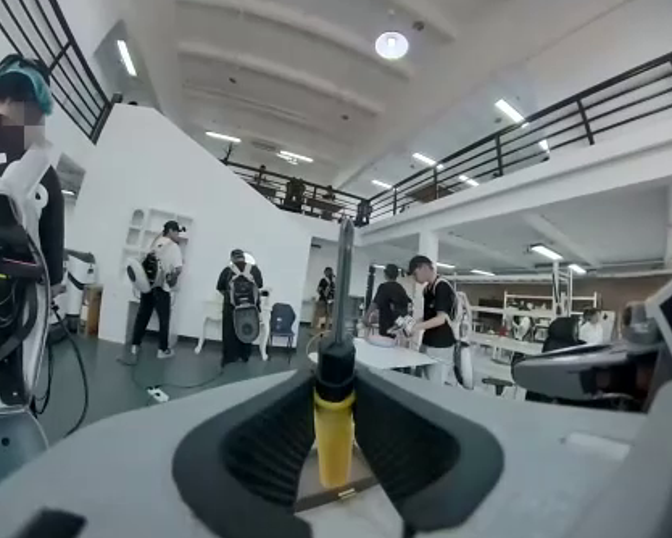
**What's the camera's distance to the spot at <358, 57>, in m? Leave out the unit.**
4.437

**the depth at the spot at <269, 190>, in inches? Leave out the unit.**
219.1

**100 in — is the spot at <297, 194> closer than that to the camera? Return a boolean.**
False

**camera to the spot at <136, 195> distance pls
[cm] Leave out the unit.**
294.0

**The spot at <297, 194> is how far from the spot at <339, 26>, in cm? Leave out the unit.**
399.7

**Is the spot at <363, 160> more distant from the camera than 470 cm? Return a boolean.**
True

